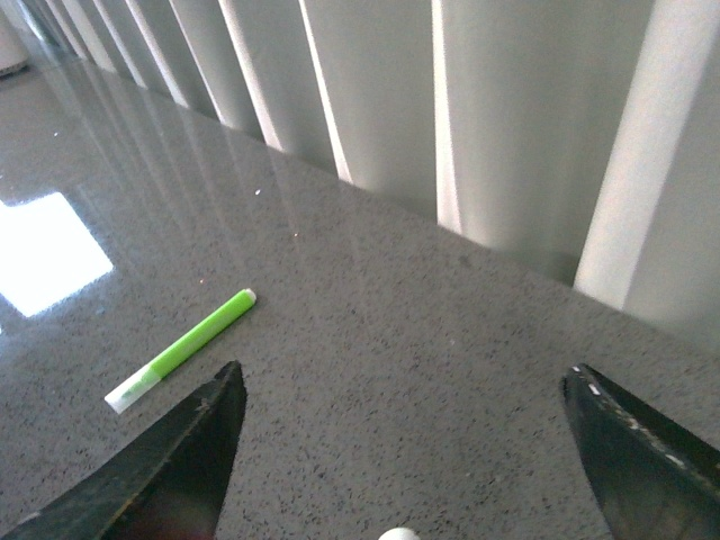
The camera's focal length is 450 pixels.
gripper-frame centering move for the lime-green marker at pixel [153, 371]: 16.3 cm to the left, then 16.0 cm down.
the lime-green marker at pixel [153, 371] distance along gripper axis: 17.6 cm.
